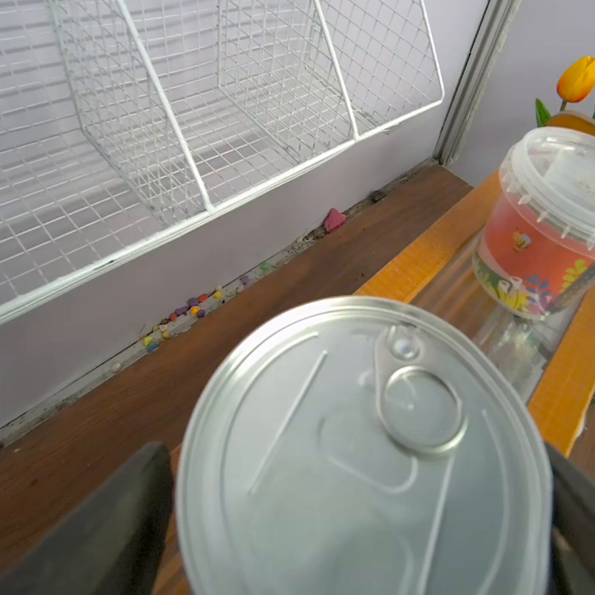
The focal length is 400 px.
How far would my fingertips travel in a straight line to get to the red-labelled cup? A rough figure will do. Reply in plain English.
Around 13 cm to the red-labelled cup.
